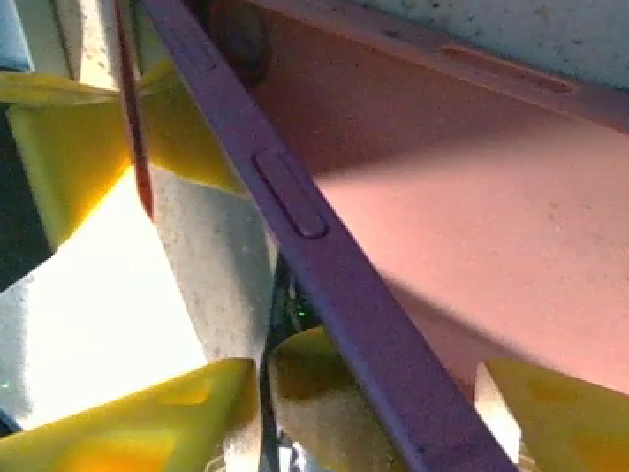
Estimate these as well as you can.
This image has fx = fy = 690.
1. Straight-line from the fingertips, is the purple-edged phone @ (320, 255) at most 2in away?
yes
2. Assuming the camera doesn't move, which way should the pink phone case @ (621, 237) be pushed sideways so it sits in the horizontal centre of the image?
left
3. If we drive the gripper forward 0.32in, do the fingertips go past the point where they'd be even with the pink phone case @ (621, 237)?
no
